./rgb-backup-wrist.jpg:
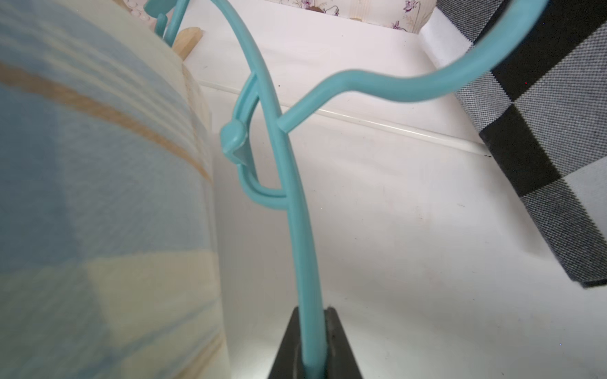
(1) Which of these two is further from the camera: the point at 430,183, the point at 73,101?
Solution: I'd go with the point at 430,183.
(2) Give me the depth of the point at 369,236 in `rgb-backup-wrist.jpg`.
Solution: It's 0.255m away.
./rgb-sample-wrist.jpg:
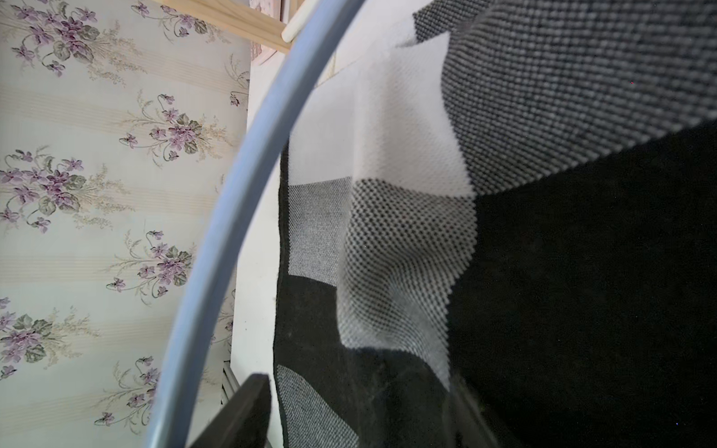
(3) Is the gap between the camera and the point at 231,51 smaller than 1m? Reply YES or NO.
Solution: YES
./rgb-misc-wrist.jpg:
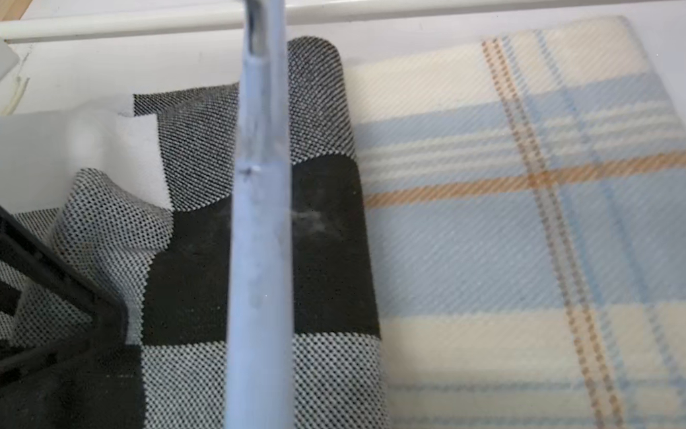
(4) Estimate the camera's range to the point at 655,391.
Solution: The depth is 0.174m.
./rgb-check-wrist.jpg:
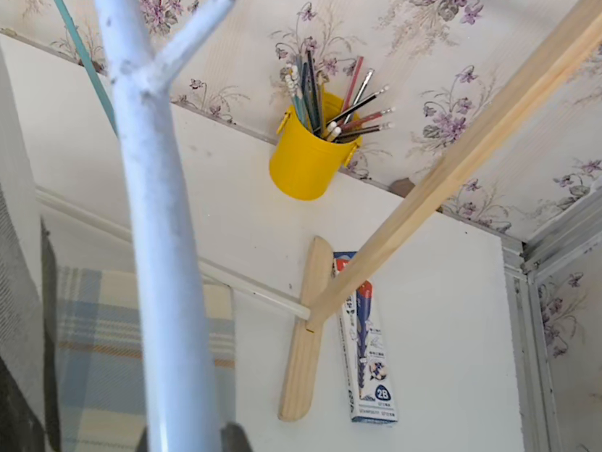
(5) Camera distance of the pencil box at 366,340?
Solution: Its depth is about 0.629m.
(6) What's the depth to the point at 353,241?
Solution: Depth: 0.720m.
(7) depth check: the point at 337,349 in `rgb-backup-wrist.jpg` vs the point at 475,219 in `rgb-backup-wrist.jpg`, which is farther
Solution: That's the point at 475,219 in `rgb-backup-wrist.jpg`.
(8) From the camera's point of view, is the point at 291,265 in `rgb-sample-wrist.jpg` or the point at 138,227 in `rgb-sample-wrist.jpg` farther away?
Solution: Farther: the point at 138,227 in `rgb-sample-wrist.jpg`
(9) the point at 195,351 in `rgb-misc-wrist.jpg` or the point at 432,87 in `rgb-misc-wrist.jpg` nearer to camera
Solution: It looks like the point at 195,351 in `rgb-misc-wrist.jpg` is nearer.
